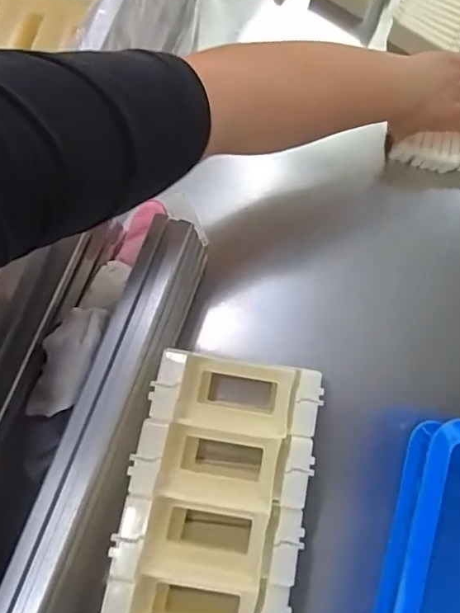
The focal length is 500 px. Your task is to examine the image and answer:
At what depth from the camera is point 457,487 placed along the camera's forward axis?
0.447 metres

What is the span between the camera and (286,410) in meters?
0.407

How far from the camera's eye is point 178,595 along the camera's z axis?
45.5 centimetres

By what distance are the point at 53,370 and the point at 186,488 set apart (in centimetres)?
13.4

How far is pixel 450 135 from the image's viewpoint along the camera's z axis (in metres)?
0.445

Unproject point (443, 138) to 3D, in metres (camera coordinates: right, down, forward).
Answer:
(0.210, -0.166, 0.447)

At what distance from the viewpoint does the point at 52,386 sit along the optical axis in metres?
0.358

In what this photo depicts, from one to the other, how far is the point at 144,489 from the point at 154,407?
0.053 m

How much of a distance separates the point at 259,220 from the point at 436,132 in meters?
0.210

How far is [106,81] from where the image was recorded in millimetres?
230

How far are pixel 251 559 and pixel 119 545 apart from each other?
0.328 feet

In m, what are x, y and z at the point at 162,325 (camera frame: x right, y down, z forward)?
(-0.046, 0.010, 0.373)

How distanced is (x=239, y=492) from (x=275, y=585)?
0.216 ft

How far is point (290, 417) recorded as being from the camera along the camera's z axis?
401mm

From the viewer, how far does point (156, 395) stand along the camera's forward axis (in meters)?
0.380

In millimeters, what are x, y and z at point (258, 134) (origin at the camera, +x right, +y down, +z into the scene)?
(20, -112, 307)

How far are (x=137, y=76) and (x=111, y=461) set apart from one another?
0.260 meters

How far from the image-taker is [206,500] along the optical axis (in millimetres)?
401
